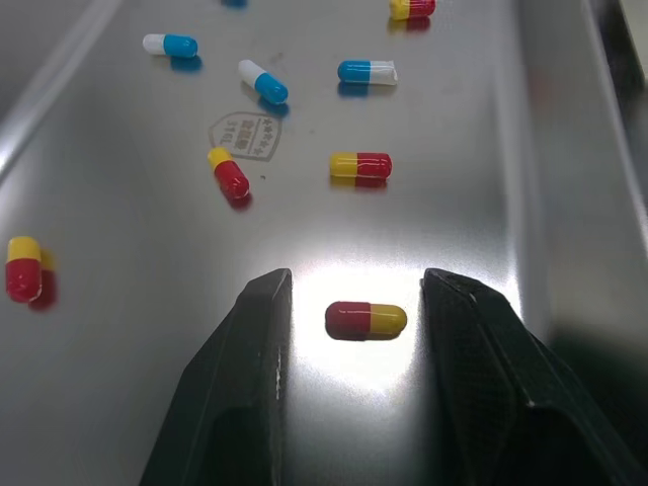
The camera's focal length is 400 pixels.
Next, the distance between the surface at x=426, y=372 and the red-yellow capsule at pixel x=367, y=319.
0.018 m

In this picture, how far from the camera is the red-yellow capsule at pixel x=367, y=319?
0.097 m

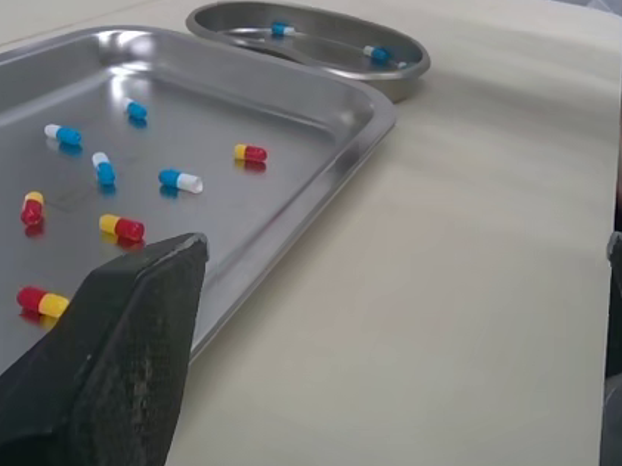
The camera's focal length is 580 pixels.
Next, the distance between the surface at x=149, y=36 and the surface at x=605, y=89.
0.341 m

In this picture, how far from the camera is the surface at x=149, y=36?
0.371 m

